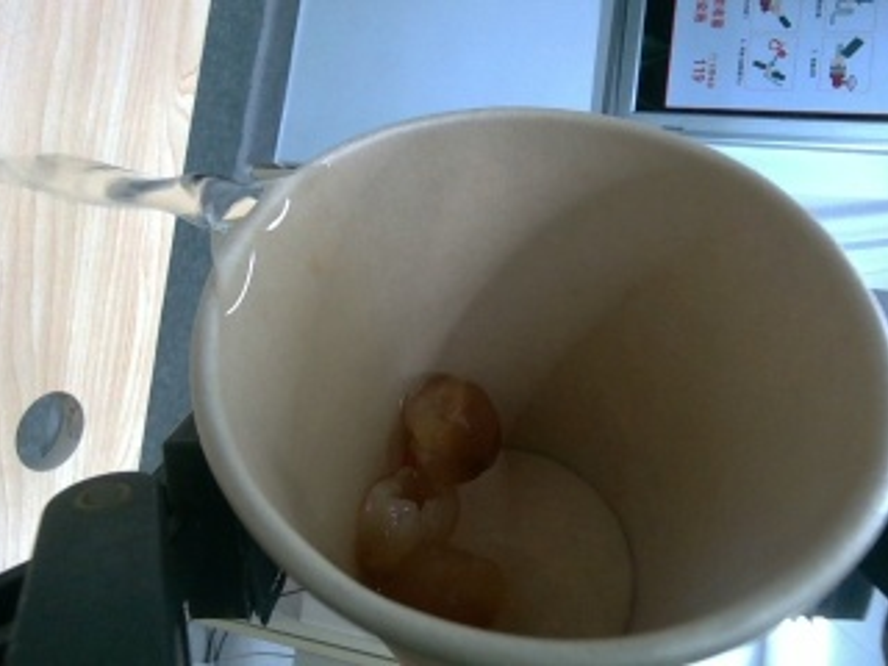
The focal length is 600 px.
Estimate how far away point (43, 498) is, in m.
0.376
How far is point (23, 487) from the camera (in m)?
0.360
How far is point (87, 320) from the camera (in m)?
0.393
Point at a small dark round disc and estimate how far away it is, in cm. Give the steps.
Position in the image: (48, 428)
Endpoints: (48, 395), (48, 470)
Span in the image = 470 - 395 = 75 px
Physical span ~ 4.8 cm
Depth = focal length * physical span / span in the image = 600 * 4.8 / 75 = 38.4 cm
